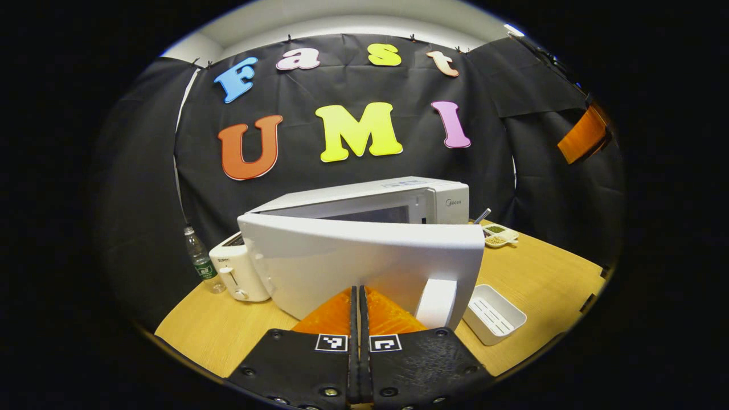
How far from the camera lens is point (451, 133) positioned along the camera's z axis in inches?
29.57

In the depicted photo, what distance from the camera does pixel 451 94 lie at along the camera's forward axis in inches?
27.78

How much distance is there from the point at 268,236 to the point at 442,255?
0.615ft

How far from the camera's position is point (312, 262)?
0.17m

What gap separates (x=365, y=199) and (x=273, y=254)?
0.558 feet

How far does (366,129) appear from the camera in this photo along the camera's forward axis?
2.389ft

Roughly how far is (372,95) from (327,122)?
265 mm

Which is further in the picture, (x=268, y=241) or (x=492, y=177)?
(x=492, y=177)

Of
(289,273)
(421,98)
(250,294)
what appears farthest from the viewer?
(421,98)

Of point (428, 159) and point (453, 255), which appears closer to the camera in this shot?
point (453, 255)

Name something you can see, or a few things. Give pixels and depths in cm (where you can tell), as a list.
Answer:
- door handle (436, 302): 9.4 cm
- plastic bottle (201, 259)
- white toaster (240, 273): 30.5 cm

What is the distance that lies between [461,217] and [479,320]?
20.9 centimetres

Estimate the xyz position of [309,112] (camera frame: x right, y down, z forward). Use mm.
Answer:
(-234, -467, 666)

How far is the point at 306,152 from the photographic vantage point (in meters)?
0.69

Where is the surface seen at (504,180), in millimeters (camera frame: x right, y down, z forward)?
(742, -162, 741)

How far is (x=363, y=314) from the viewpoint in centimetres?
9.6

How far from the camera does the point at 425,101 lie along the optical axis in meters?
0.74

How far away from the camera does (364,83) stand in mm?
683
